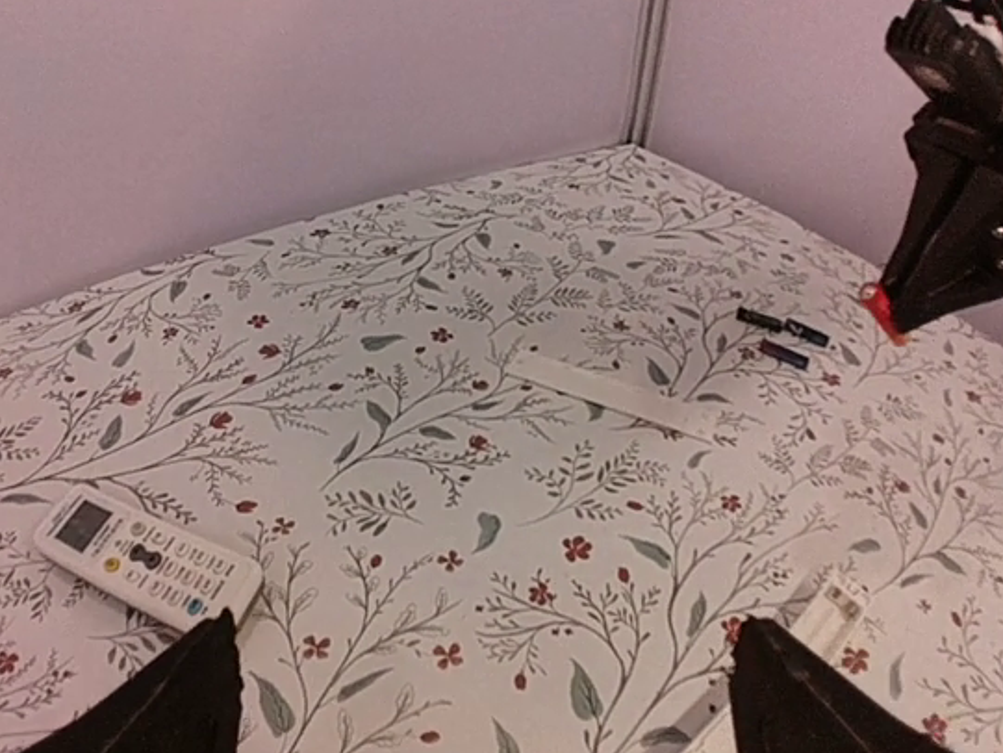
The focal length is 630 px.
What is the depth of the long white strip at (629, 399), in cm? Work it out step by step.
Physical size ≈ 13.8 cm
Opposite edges: (512, 362), (699, 422)
Apparent size = √((699 − 512)² + (422 − 362)²) = 196 px
Distance from the camera = focal length × physical size ÷ apparent size = 630 × 13.8 ÷ 196 = 44.4 cm
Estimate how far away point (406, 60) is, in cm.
60.4
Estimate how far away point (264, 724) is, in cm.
23.2
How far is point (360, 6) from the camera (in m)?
0.539
